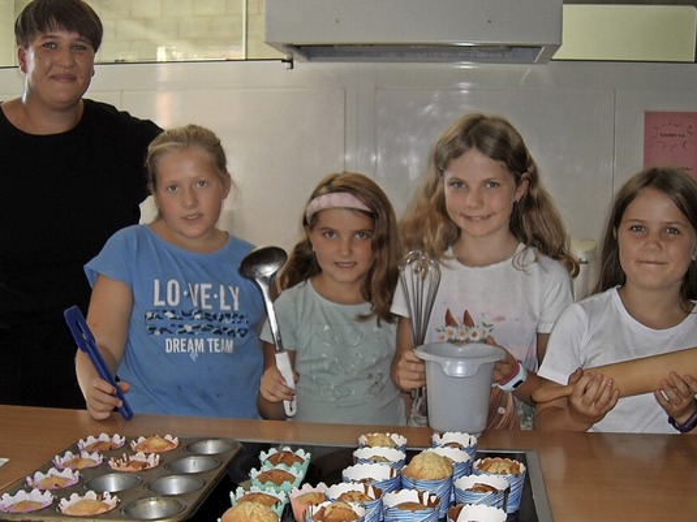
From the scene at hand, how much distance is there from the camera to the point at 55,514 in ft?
2.75

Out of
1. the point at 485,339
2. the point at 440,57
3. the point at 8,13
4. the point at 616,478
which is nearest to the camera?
the point at 616,478

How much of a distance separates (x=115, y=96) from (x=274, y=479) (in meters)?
2.27

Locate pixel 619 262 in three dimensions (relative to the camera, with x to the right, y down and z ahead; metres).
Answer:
(0.49, 0.00, 1.54)

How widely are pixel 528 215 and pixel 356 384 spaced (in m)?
0.47

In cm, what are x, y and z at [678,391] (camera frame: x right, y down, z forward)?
(43, 17, 112)

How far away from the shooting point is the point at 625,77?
2.75 m

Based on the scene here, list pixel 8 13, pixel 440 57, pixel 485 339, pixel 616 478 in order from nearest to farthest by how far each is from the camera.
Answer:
pixel 616 478, pixel 485 339, pixel 440 57, pixel 8 13

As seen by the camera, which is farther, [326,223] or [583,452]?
[326,223]

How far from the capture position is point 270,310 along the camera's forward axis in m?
1.32

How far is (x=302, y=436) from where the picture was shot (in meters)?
1.13

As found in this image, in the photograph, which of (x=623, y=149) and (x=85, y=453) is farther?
(x=623, y=149)

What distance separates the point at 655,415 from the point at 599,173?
1.52 metres

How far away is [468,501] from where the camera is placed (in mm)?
876

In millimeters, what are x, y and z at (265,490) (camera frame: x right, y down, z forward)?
(-90, 248, 911)

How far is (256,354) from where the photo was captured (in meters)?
1.48

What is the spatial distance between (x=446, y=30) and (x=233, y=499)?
1.49 m

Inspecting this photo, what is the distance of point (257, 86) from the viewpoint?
283 cm

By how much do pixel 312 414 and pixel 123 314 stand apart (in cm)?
38

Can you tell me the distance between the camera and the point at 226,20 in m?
2.89

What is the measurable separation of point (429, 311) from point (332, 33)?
939 mm

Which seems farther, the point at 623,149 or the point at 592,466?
the point at 623,149

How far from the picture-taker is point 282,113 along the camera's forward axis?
9.27ft
